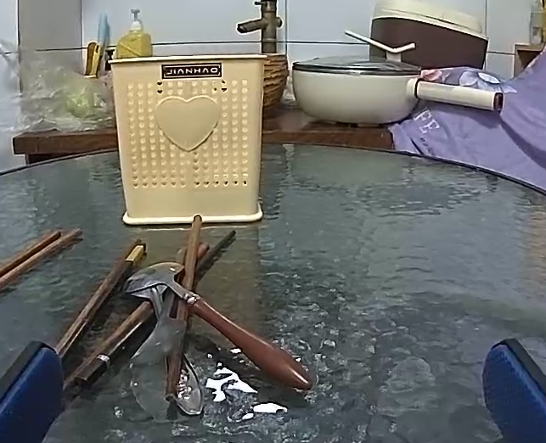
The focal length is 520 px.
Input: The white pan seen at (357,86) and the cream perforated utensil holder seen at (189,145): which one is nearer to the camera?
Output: cream perforated utensil holder
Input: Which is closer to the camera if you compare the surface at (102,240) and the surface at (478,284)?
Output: surface at (478,284)
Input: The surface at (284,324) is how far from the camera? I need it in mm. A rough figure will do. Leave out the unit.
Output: 318
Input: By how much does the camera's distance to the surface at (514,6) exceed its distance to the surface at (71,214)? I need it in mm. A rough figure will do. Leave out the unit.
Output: 833
